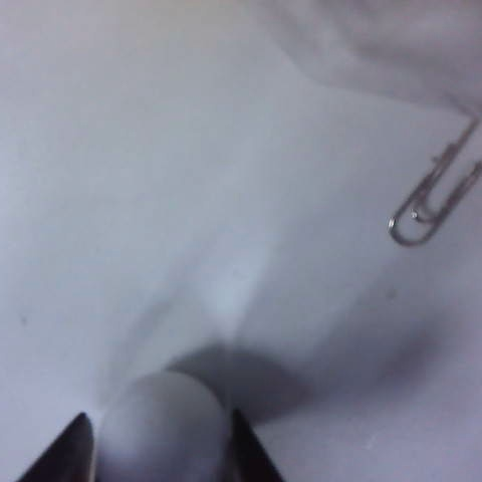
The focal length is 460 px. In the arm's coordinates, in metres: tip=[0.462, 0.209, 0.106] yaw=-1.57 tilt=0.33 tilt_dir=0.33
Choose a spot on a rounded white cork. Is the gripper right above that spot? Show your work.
Rounded white cork: at (166, 427)
Going straight down, the gripper lands at: (163, 417)
Gap right in the picture ≈ 0.003 m
Gap up in the picture ≈ 0.005 m (measured parallel to the ground, though from here the point appears below the landing spot)
Picture right, in the arm's axes = (cos(yaw), sin(yaw)) = (cos(-1.57), sin(-1.57)) = (0.001, -1.000)
Picture up, in the arm's axes = (-sin(yaw), cos(yaw)) = (1.000, 0.001)
Move = gap right * picture right + gap up * picture up = 0.003 * (0.001, -1.000) + 0.005 * (1.000, 0.001) = (0.005, -0.003) m
Target = tip + move = (0.462, 0.209) + (0.005, -0.003) = (0.467, 0.206) m
Length of the move = sqrt(0.005^2 + (-0.003)^2) = 0.006 m
Lined up (within 0.02 m)? 0.006 < 0.02, so yes
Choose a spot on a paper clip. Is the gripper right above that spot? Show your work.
Paper clip: at (442, 192)
Going straight down, the gripper lands at: (163, 417)
Gap right in the picture ≈ 0.053 m
Gap up in the picture ≈ 0.047 m
Picture right, in the arm's axes = (cos(yaw), sin(yaw)) = (cos(-1.57), sin(-1.57)) = (0.001, -1.000)
Picture up, in the arm's axes = (-sin(yaw), cos(yaw)) = (1.000, 0.001)
Move = gap right * picture right + gap up * picture up = 0.053 * (0.001, -1.000) + 0.047 * (1.000, 0.001) = (0.047, -0.053) m
Target = tip + move = (0.462, 0.209) + (0.047, -0.053) = (0.509, 0.156) m
Length of the move = sqrt(0.047^2 + (-0.053)^2) = 0.071 m
Lined up (within 0.02 m)? 0.071 >= 0.02, so no
